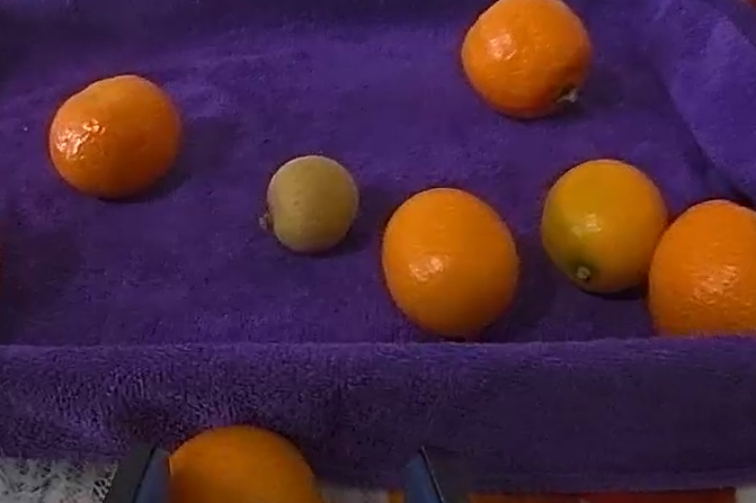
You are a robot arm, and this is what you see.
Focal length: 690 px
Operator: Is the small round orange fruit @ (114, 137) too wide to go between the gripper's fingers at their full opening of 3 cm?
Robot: yes
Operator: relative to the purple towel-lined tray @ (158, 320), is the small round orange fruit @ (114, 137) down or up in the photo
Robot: up
